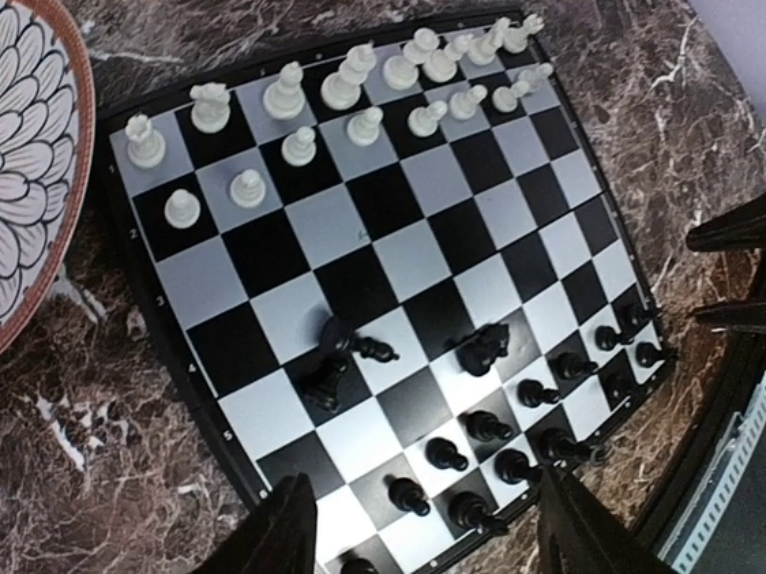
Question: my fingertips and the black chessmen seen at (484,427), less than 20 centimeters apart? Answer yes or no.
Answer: Yes.

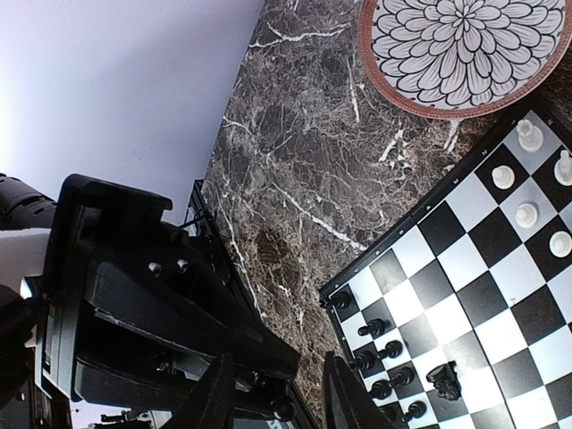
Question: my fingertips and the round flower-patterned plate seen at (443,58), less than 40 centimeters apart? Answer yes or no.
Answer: Yes.

